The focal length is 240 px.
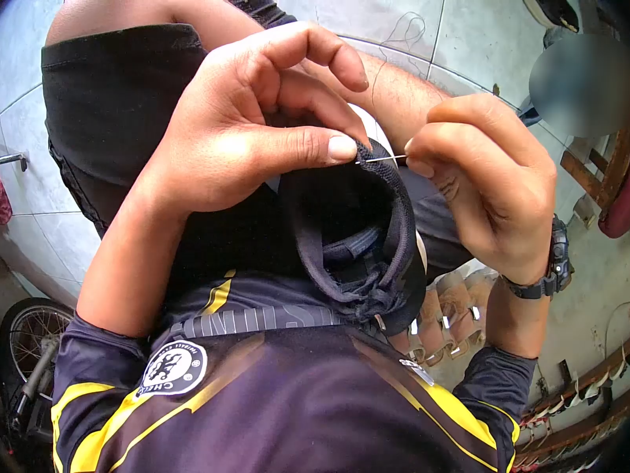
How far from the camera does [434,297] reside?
2.145 ft

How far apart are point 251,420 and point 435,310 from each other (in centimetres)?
65.4

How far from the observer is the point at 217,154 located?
9.7cm

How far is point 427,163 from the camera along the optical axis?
123 mm

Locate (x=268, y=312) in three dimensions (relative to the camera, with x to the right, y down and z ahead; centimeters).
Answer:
(-4.2, 6.9, 21.1)

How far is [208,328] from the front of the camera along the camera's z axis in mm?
196

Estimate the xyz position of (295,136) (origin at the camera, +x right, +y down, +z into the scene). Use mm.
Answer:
(-10, -49, 113)

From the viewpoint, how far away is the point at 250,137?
101mm

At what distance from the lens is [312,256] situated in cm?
18.3

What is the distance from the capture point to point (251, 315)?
206 mm

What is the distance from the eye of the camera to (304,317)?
0.22m

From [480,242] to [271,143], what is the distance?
5.02 inches

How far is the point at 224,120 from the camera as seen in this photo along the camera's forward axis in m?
0.10

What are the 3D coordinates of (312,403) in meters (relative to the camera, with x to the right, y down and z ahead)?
(0.000, 0.105, 0.127)

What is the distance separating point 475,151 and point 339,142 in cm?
7.1
